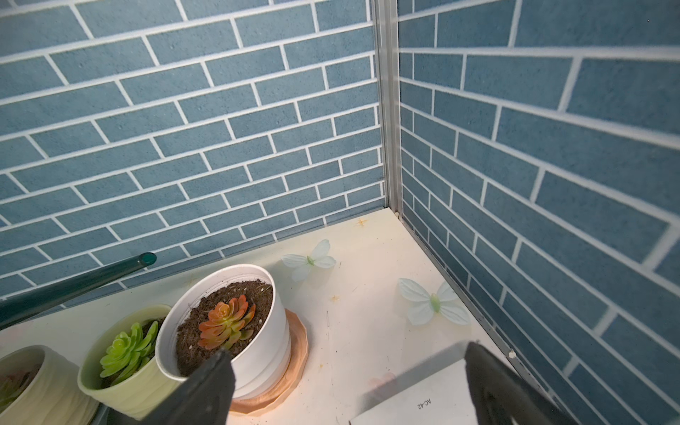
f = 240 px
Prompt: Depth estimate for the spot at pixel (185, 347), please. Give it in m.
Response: 0.269

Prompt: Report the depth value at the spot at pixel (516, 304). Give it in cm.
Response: 30.9

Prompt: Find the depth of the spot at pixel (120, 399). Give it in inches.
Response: 10.2

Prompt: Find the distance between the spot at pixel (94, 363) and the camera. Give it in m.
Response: 0.280

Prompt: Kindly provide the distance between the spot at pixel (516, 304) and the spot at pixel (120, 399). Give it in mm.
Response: 478

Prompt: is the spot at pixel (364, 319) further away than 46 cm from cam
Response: no

